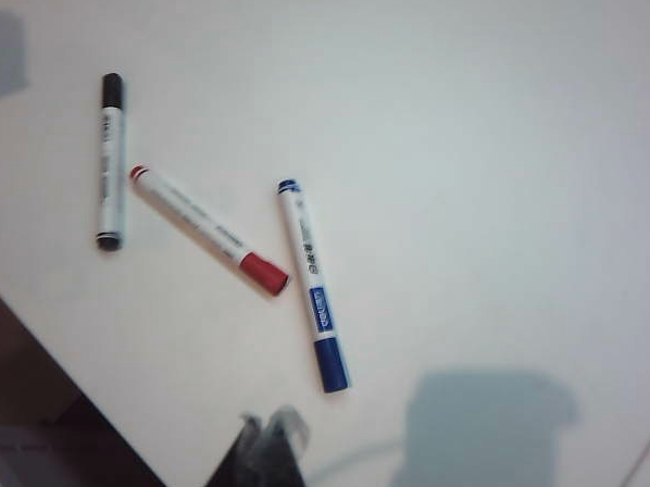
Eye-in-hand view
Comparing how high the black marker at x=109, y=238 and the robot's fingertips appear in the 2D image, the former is higher.
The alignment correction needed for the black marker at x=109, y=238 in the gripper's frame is 14.0cm to the left and 10.7cm down.
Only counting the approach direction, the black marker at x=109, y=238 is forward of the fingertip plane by 23.0cm.
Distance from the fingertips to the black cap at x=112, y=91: 36.1cm.
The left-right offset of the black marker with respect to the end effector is 14.0cm to the left.
